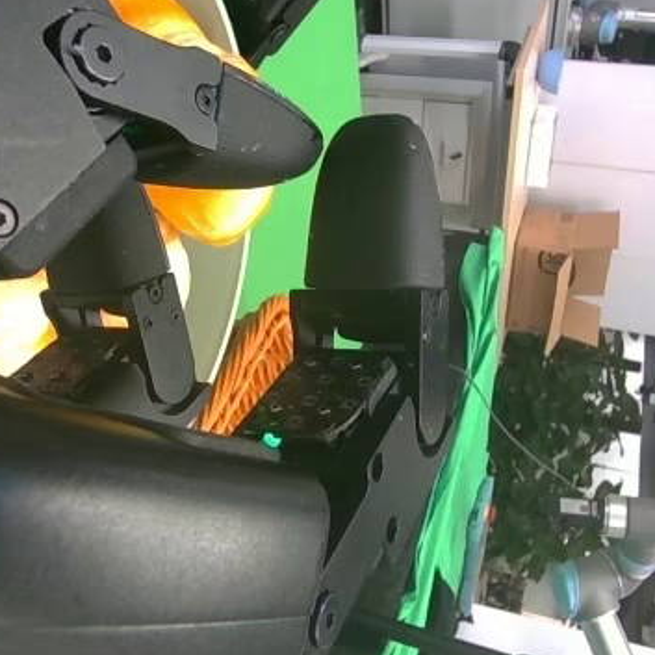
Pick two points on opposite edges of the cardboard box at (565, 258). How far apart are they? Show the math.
True span ≈ 44.0 cm
Endpoints: (557, 341), (570, 212)
Span in pixels = √((570 - 557)² + (341 - 212)²) = 130 px
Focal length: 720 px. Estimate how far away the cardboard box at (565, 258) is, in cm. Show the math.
Depth = focal length × true span / span in pixels = 720 × 44.0 / 130 = 243.7 cm
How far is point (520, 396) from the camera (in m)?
4.412
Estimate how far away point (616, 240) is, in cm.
237.7
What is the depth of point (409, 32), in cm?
230.1
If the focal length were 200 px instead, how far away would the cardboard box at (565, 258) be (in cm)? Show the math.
Depth = focal length × true span / span in pixels = 200 × 44.0 / 130 = 67.7 cm
